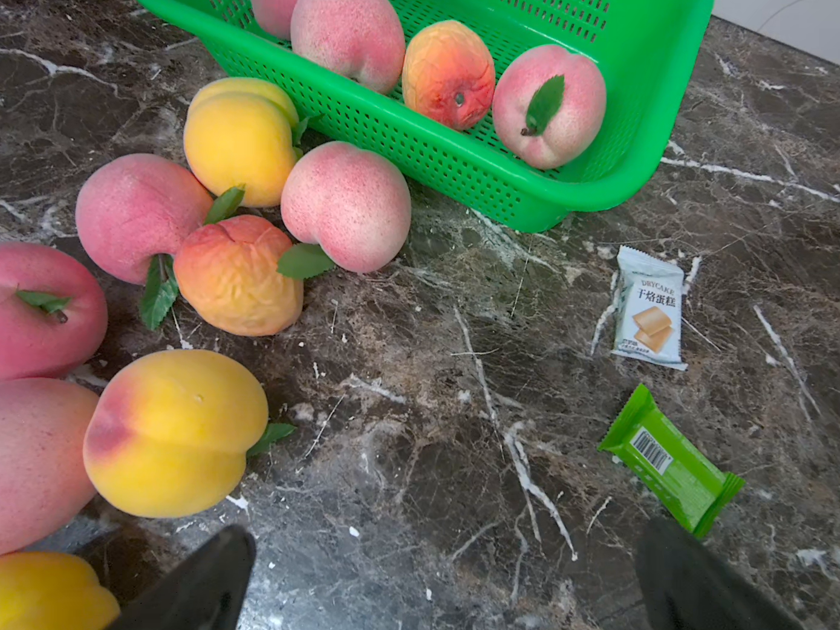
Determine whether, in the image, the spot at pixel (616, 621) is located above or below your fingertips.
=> below
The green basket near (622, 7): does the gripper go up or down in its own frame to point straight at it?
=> up
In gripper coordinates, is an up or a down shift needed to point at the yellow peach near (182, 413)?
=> down
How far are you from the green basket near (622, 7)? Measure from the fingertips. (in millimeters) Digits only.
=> 420
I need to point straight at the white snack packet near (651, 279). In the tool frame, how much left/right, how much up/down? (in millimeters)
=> right: 150, down: 30
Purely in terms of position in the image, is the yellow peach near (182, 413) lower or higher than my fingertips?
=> higher
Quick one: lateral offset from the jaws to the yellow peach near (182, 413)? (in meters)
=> left: 0.130
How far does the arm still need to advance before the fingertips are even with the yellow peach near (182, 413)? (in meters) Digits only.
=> 0.092
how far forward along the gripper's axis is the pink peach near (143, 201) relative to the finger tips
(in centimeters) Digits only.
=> 17.5
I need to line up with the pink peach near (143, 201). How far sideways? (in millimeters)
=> left: 181
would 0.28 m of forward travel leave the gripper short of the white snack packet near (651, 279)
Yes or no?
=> no
